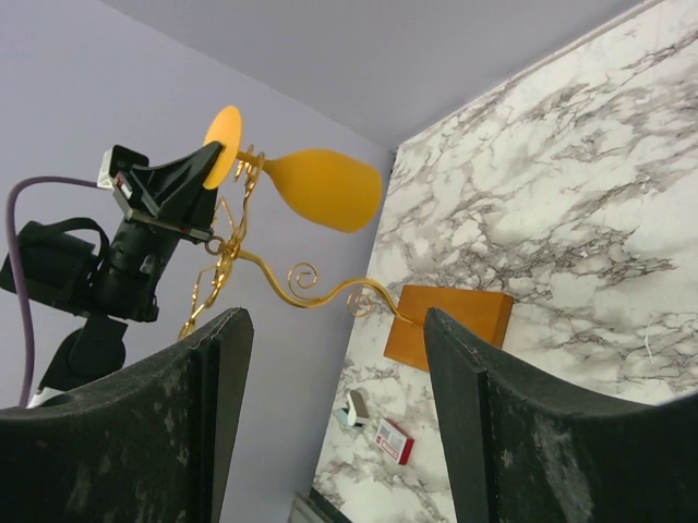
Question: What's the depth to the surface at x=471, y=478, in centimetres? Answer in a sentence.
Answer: In camera coordinates, the surface at x=471, y=478 has a depth of 9.1 centimetres.

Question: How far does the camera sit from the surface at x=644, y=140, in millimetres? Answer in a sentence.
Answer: In camera coordinates, the surface at x=644, y=140 has a depth of 445 millimetres.

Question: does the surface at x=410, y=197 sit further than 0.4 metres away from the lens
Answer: Yes

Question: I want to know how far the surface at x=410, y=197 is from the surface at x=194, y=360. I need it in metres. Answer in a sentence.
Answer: The actual distance between the surface at x=410, y=197 and the surface at x=194, y=360 is close to 0.748 metres.

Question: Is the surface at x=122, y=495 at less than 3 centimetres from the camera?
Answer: No

